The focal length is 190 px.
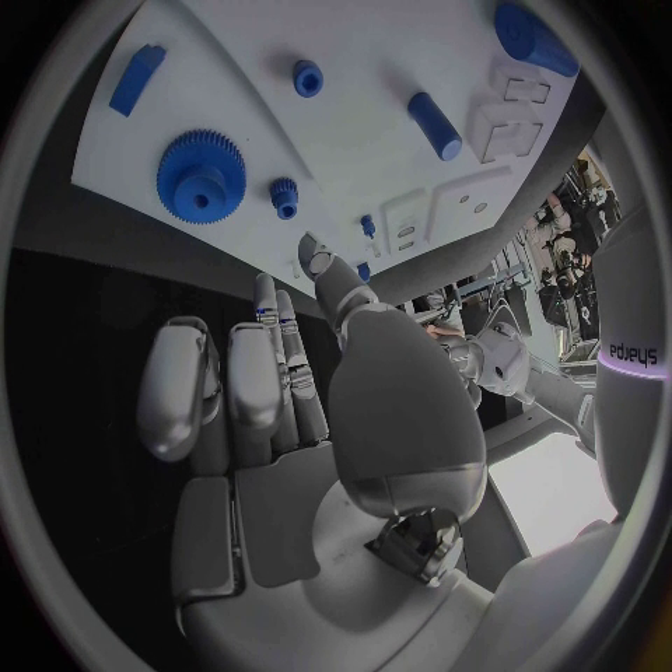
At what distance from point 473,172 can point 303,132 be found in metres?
0.191

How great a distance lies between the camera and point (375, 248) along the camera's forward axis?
256mm

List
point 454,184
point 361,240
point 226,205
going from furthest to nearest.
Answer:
point 361,240 > point 454,184 > point 226,205

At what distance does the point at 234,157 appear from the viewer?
0.087m

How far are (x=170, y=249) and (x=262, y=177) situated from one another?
0.111 metres

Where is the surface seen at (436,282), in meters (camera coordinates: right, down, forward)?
(0.339, -0.136, 0.543)

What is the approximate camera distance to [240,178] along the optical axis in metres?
0.100

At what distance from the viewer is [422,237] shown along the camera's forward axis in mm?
255

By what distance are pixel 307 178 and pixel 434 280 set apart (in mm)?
516

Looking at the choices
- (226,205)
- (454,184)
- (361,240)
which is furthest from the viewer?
(361,240)

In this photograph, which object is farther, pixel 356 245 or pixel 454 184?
pixel 356 245

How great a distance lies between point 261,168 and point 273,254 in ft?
0.342

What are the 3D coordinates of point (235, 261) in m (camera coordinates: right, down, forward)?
(-0.112, -0.070, 0.202)

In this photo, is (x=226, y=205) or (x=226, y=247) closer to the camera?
(x=226, y=205)

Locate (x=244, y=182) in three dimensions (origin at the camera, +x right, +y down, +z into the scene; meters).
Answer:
(-0.058, -0.082, 0.104)

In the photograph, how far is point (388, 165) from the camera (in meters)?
0.135

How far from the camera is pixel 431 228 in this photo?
9.33 inches

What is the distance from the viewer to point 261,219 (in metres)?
0.159

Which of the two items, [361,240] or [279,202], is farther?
[361,240]

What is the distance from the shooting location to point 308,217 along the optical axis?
0.585ft

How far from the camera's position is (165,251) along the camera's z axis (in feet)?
0.448

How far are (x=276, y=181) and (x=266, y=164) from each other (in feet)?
0.054
